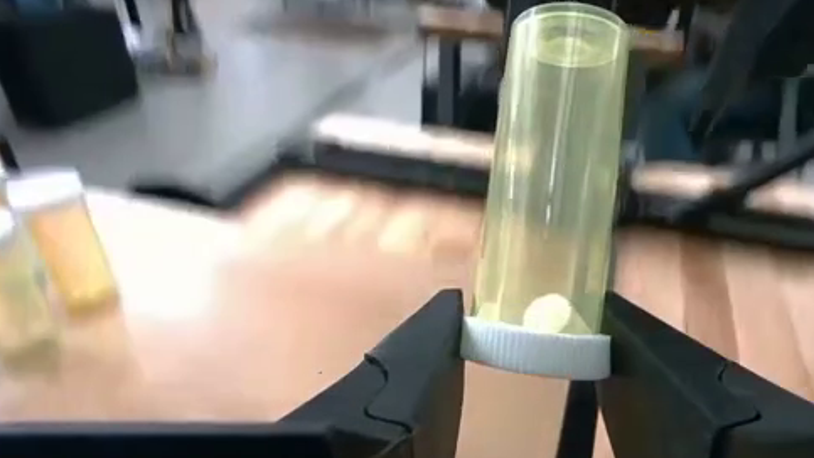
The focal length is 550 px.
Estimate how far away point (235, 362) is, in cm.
23.7
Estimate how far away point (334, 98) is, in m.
3.357
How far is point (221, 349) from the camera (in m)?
0.243
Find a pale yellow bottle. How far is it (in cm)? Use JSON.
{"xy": [48, 196], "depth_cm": 23.1}
